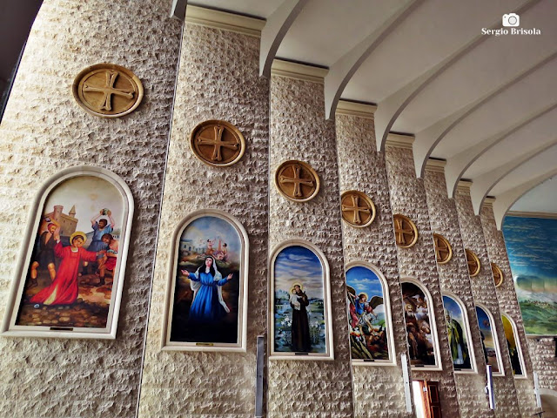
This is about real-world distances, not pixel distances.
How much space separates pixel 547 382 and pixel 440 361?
6454 mm

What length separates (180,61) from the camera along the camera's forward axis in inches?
246

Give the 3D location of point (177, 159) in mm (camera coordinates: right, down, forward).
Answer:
(-1337, -648, 5605)

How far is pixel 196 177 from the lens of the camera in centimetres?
557

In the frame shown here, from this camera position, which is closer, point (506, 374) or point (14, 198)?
point (14, 198)

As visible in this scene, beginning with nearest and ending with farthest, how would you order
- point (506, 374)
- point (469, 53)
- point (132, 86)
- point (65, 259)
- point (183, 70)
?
1. point (65, 259)
2. point (132, 86)
3. point (183, 70)
4. point (469, 53)
5. point (506, 374)

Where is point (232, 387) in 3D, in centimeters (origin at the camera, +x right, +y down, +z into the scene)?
(-52, 202, 481)

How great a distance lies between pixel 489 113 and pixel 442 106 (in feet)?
3.74

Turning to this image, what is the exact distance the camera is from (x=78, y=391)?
393 centimetres

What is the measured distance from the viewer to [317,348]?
5887 mm

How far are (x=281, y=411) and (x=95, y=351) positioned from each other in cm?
256

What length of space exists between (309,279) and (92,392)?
3.22 metres

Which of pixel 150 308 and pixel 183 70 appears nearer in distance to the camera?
pixel 150 308

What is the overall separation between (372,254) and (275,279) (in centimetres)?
239

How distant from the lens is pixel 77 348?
4051 millimetres

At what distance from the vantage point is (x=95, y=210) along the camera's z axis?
15.0 ft

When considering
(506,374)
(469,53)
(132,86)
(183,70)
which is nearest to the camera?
(132,86)

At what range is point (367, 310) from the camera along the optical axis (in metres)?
7.43

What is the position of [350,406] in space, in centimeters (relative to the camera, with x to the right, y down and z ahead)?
(95, 262, 565)

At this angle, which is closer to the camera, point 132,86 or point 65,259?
point 65,259

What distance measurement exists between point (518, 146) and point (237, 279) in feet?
28.7

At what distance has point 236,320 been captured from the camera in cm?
509

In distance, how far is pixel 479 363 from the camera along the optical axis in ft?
29.7
